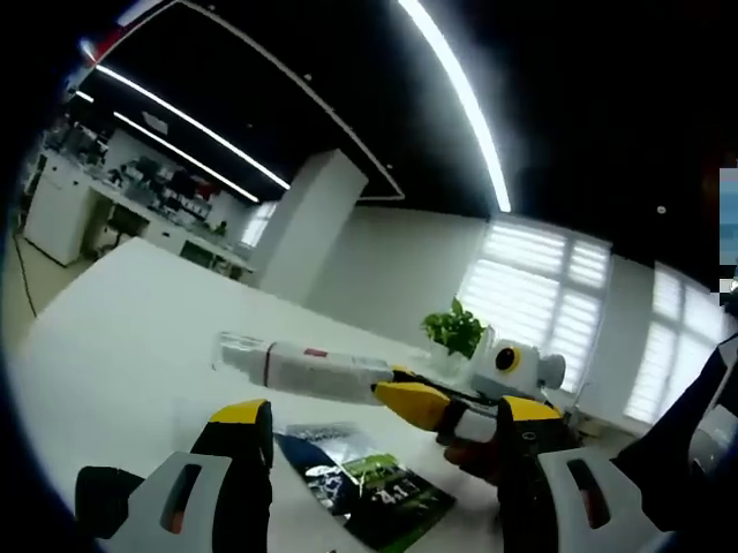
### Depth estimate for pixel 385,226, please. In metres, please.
3.801 m

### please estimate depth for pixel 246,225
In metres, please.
5.197 m

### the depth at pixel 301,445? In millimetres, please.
186 mm

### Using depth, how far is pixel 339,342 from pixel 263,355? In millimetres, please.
671 mm

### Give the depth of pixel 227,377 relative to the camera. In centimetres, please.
22.9 cm

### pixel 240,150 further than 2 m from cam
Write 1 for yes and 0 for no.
1

